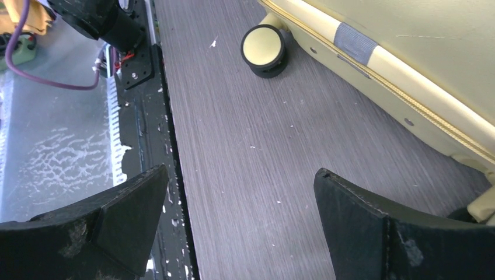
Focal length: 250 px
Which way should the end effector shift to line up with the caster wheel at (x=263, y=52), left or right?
Right.
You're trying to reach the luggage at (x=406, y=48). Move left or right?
Right.
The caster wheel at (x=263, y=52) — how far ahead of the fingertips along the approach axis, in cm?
19.5 cm.
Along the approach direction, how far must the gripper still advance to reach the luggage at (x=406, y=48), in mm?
54 mm.
